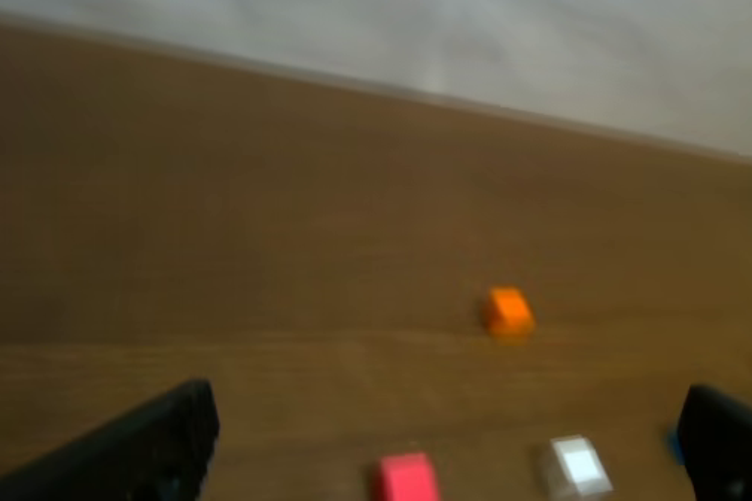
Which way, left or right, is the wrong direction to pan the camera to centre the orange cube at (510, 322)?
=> left
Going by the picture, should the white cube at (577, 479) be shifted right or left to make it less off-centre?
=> left
